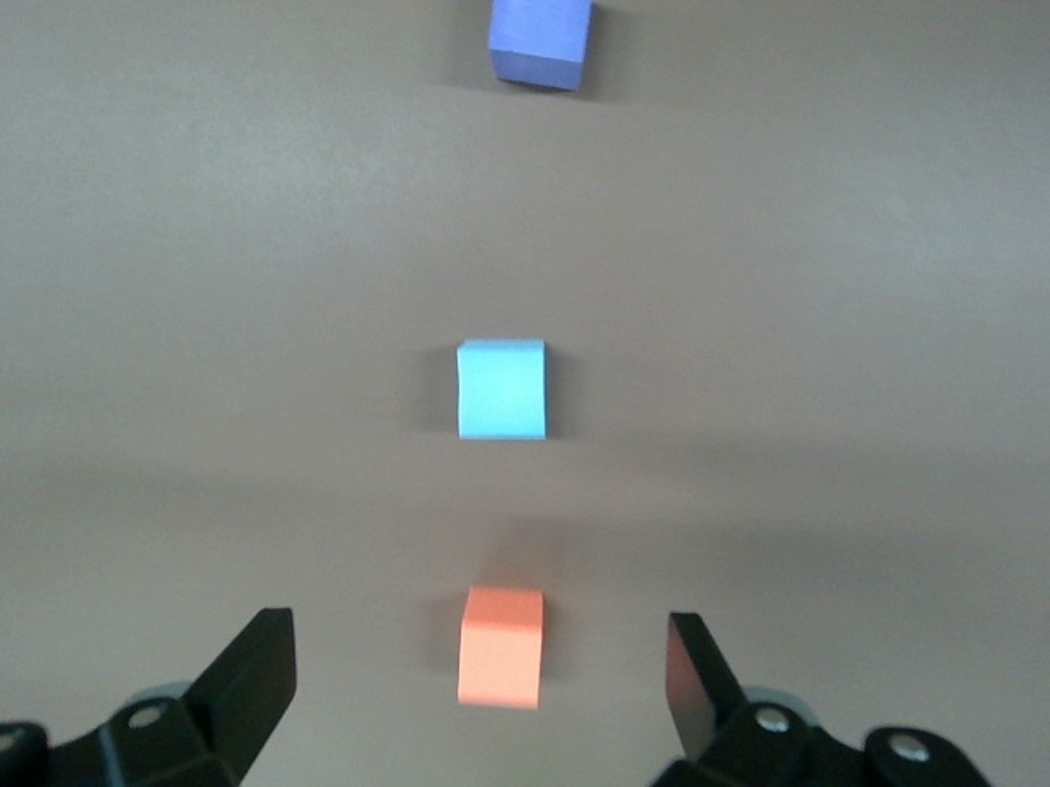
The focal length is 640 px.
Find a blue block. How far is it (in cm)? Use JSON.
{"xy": [501, 389], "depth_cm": 43.6}
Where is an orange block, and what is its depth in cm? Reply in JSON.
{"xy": [502, 648], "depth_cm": 46.9}
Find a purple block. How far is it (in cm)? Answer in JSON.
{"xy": [538, 40], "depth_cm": 38.9}
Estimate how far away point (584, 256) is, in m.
0.471
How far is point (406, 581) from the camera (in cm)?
52.1
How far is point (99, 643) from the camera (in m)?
0.536
